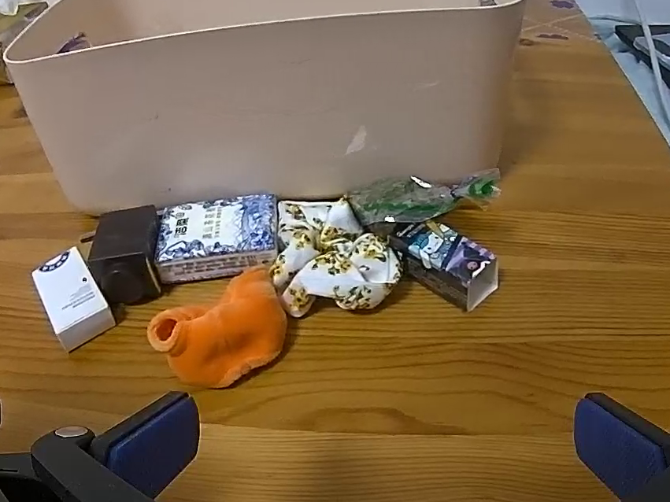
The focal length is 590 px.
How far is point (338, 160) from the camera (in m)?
0.315
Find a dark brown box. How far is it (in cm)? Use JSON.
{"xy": [127, 253], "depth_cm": 27.0}
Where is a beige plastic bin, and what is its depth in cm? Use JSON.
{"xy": [273, 104], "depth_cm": 28.4}
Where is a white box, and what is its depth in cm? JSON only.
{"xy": [72, 297], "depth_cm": 27.0}
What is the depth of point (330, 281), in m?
0.266
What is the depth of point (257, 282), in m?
0.263
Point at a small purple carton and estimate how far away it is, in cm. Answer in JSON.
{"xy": [450, 261], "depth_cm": 27.3}
